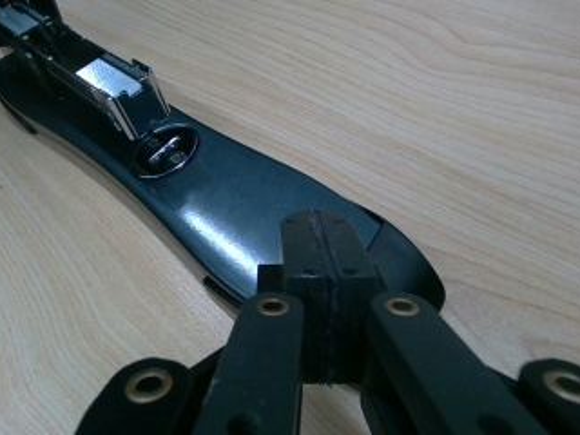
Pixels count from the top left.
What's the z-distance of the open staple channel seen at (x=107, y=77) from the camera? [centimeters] The distance between the lens and the open staple channel seen at (x=107, y=77) is 13.7 cm.
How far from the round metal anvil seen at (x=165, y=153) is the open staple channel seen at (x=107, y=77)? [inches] Measured point to point, the open staple channel seen at (x=107, y=77) and the round metal anvil seen at (x=165, y=153) are 1.3 in apart.
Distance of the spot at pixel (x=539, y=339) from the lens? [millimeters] The z-distance from the camera to the spot at pixel (x=539, y=339) is 113 mm.
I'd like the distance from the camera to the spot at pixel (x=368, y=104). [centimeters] The distance from the camera to the spot at pixel (x=368, y=104) is 17.5 cm.
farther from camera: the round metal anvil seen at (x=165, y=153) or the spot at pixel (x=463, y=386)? Measured from the camera, the farther of the round metal anvil seen at (x=165, y=153) and the spot at pixel (x=463, y=386) is the round metal anvil seen at (x=165, y=153).
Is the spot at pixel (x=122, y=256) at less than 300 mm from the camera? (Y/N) Y.
